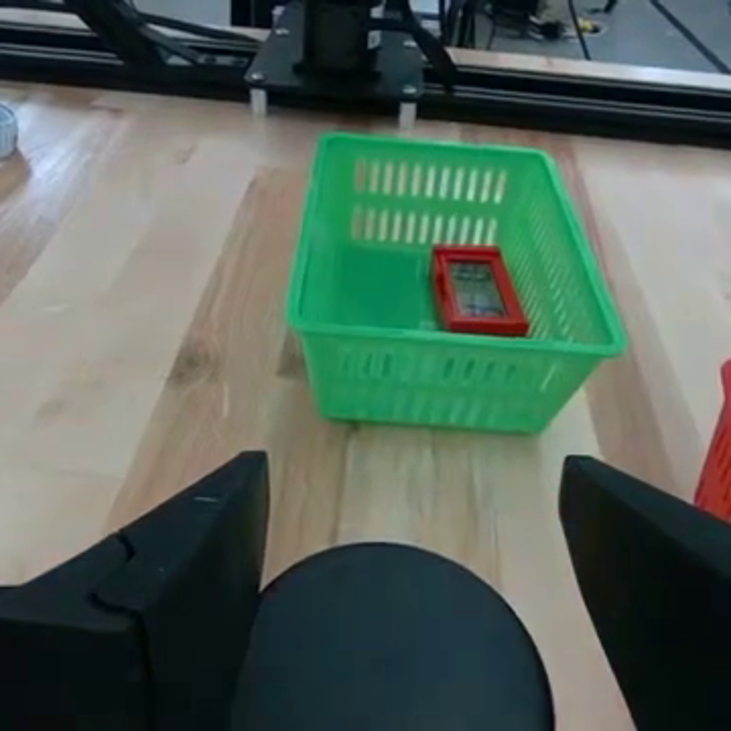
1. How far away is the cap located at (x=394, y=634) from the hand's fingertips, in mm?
about 25 millimeters
